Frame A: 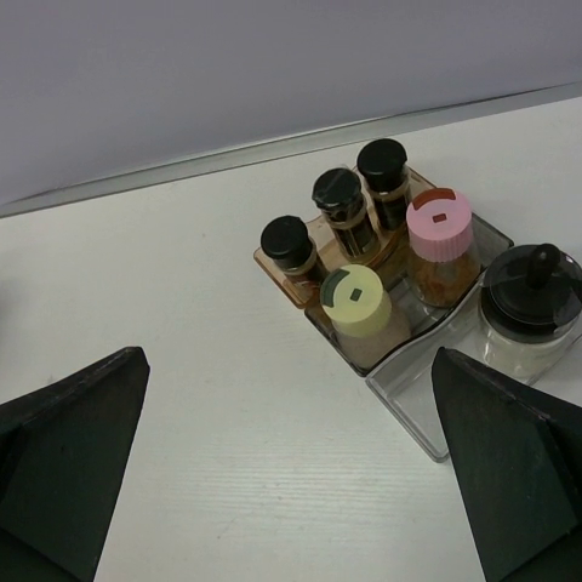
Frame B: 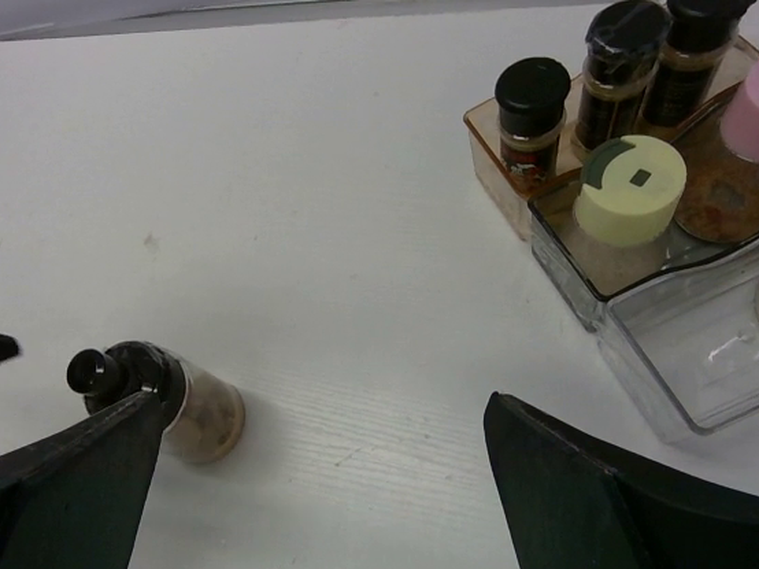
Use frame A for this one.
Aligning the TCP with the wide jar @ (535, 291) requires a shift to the right.
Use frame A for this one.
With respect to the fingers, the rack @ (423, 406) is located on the right.
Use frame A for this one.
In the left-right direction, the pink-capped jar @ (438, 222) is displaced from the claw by 109 millimeters to the right.
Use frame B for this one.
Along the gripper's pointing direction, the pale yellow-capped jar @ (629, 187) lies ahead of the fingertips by 142 millimeters.
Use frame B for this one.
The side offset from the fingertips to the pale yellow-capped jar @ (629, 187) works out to 150 millimeters to the right.
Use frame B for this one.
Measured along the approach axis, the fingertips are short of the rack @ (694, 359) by 117 millimeters.
